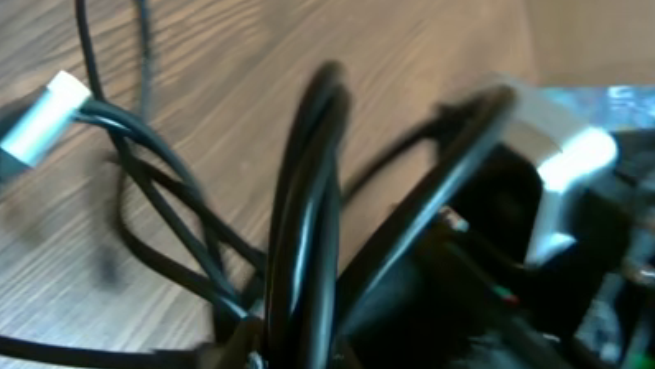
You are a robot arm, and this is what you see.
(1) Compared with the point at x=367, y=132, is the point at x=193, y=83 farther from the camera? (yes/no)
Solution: no
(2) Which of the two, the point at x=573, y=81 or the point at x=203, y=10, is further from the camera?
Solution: the point at x=573, y=81
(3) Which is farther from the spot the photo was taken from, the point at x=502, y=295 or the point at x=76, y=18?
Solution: the point at x=76, y=18
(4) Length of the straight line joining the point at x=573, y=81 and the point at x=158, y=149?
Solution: 777 millimeters
